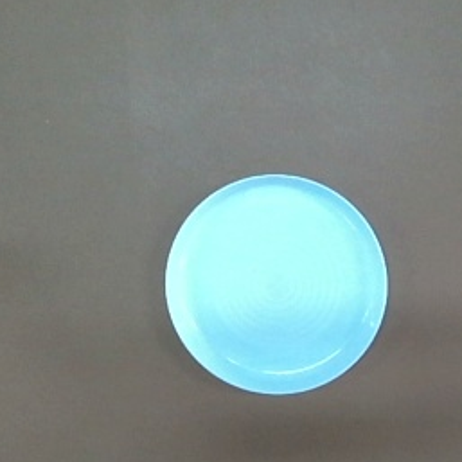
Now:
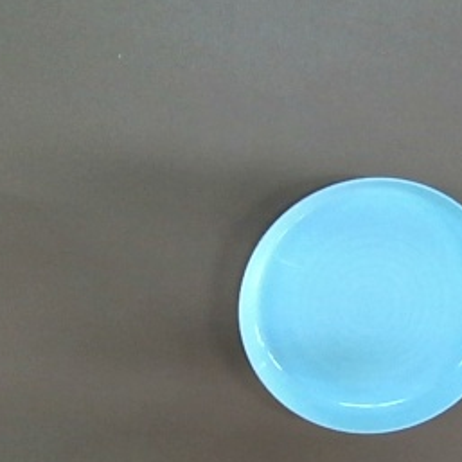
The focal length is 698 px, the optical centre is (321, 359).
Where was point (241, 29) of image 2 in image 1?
[134, 85]
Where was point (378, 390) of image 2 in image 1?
[300, 358]
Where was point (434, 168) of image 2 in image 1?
[304, 164]
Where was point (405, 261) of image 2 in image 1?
[297, 243]
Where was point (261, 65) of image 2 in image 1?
[153, 109]
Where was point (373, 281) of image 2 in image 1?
[274, 264]
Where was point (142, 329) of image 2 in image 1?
[98, 335]
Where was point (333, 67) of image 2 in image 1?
[208, 100]
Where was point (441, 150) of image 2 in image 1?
[307, 149]
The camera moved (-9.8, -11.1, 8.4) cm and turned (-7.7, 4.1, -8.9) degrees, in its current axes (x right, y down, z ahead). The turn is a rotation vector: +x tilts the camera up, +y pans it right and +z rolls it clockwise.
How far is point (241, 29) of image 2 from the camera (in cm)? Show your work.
Match in image 1: (134, 85)
Lens distortion: small
Corrected for the turn = (134, 85) rotated by (7.7, -4.1, 8.9) degrees = (121, -70)
Shift in x = 121 − 241 = -120 px
Pixels from centre = 121 − 321 = -200 px
Depth = (focal length × move right − pixels from centre × move ahead) ÷ shift = (698 × (-9.8) − (-200) × 8.4) ÷ (-120) = (-6840.4 − (-1680)) ÷ (-120) = -5160.4 ÷ (-120) = 43.0 cm
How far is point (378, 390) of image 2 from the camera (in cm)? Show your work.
Match in image 1: (300, 358)
Lens distortion: small
Corrected for the turn = (300, 358) rotated by (7.7, -4.1, 8.9) degrees = (257, 257)
Shift in y = 257 − 390 = -133 px
Pixels from centre = 257 − 359 = -102 px
Depth = (focal length × move down − pixels from centre × move ahead) ÷ shift = (698 × (-11.1) − (-102) × 8.4) ÷ (-133) = (-7747.8 − (-856.8)) ÷ (-133) = -6891 ÷ (-133) = 51.8 cm
